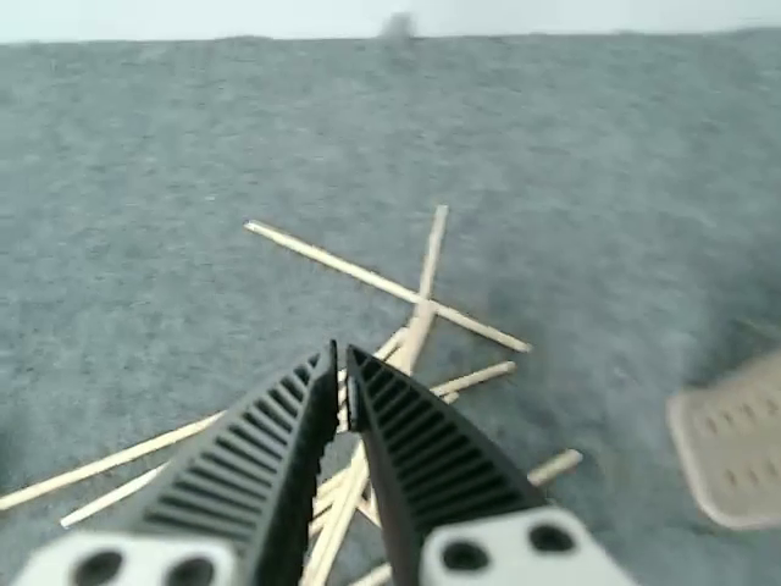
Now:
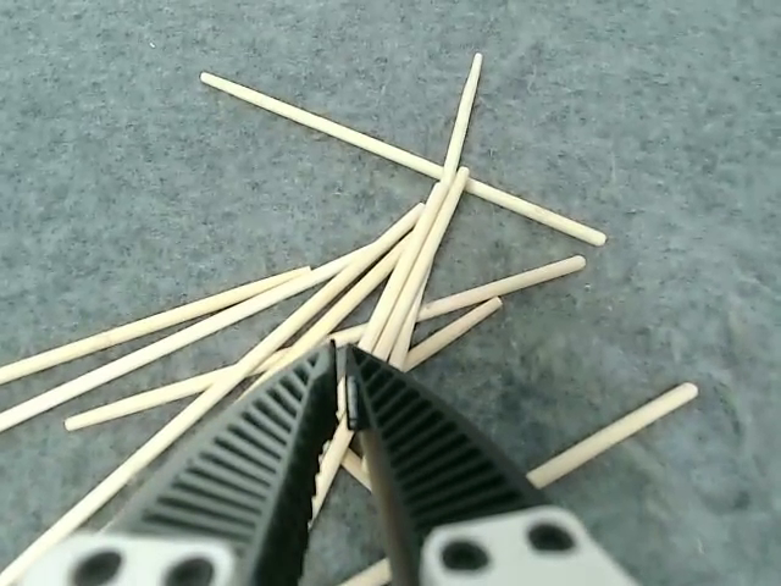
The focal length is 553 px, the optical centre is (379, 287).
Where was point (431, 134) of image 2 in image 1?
[411, 266]
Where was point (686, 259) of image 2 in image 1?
[582, 361]
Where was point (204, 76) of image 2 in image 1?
[248, 221]
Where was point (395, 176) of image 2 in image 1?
[387, 300]
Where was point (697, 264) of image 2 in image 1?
[589, 364]
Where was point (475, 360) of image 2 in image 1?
hidden
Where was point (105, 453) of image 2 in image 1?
hidden
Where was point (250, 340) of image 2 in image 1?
hidden
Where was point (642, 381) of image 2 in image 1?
[548, 447]
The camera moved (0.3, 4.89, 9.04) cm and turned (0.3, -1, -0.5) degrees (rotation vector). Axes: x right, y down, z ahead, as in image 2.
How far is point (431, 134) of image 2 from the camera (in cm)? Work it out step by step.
Same point in image 1: (411, 266)
Lens distortion: small
With the camera's turn undone = (411, 266) rotated by (-0.3, 1, 0.5) degrees = (421, 269)
Disparity in y = 269 - 134 = 135 px
Pixels from centre = 269 - 287 = -18 px
Depth = (focal length * move down - pixels from centre * move ahead) / disparity = (553 * 4.89 - (-18) * 9.04) / 135 = (2704.17 - (-162.72)) / 135 = 2866.89 / 135 = 21.2 cm
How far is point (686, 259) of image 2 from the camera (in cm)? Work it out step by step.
Same point in image 1: (582, 361)
Lens distortion: small
With the camera's turn undone = (582, 361) rotated by (-0.3, 1, 0.5) degrees = (593, 366)
Disparity in y = 366 - 259 = 107 px
Pixels from centre = 366 - 287 = 79 px
Depth = (focal length * move down - pixels from centre * move ahead) / disparity = (553 * 4.89 - 79 * 9.04) / 107 = (2704.17 - 714.16) / 107 = 1990.01 / 107 = 18.6 cm
